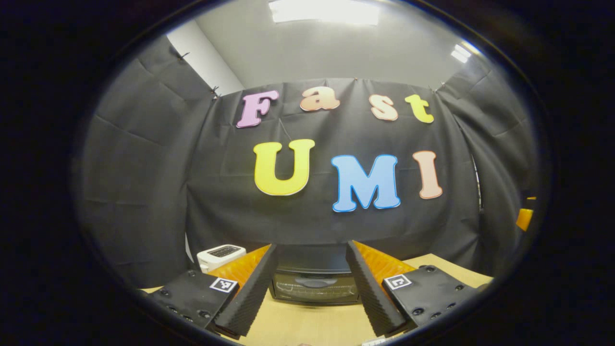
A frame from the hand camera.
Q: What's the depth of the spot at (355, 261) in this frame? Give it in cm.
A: Depth: 11.6 cm.
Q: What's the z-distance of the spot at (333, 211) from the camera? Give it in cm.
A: I'd estimate 70.6 cm.
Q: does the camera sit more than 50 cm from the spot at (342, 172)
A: yep
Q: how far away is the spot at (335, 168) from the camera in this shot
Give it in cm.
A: Approximately 75.5 cm.
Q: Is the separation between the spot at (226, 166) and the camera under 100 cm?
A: yep
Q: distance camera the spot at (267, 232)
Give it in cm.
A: Somewhere near 70.7 cm.
